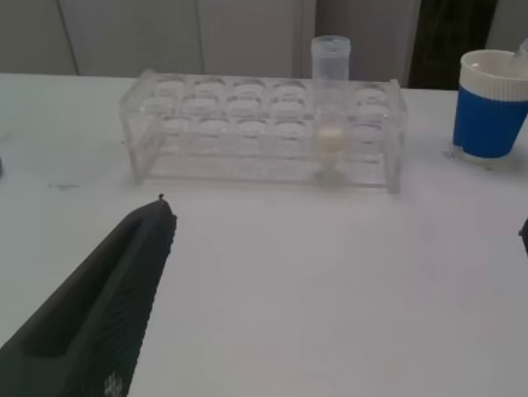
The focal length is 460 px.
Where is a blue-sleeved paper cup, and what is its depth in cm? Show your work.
Position in the image: (497, 93)
Edges: (494, 159), (506, 51)
Span in the image = √((506 - 494)² + (159 - 51)²) = 109 px
Actual span ≈ 10.4 cm
Distance = focal length × actual span / span in the image = 460 × 10.4 / 109 = 43.9 cm
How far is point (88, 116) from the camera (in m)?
0.514
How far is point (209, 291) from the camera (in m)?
0.315
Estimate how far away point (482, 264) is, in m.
0.344
